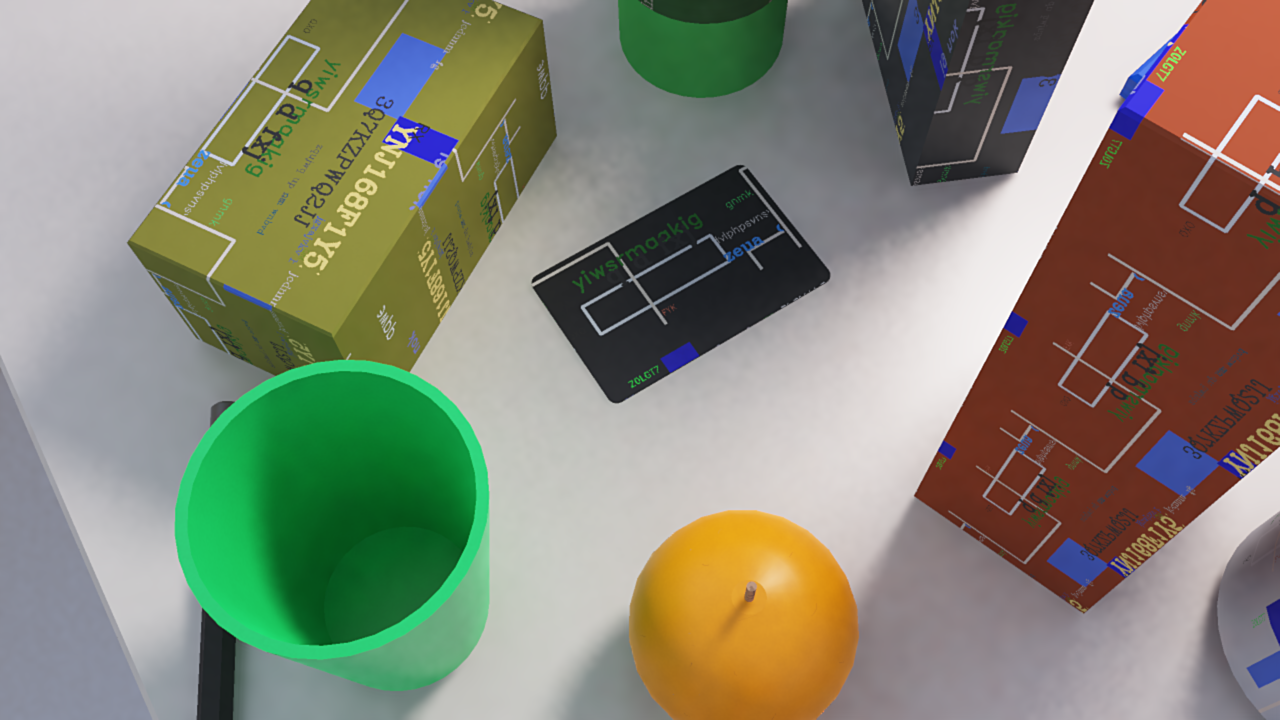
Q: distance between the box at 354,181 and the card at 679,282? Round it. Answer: Roughly 11 cm in a straight line.
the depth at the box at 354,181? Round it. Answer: I'd say 38 cm.
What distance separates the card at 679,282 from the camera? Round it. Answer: About 43 cm from the camera.
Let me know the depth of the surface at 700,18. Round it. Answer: The depth is 42 cm.
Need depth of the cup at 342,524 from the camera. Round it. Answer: Maybe 38 cm.
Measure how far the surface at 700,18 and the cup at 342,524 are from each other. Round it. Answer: I get 20 cm.
